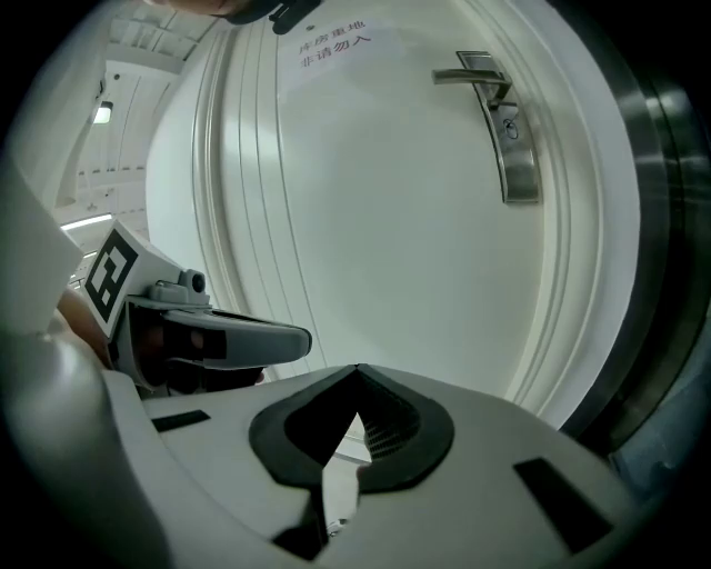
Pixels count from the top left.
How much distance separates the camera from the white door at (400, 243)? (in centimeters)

30 cm

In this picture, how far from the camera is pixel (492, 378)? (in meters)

0.31 m

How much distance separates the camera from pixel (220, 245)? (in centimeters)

46 cm

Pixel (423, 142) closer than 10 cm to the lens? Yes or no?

no

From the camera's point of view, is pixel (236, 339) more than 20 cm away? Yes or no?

no

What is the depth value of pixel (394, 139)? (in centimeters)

25 cm

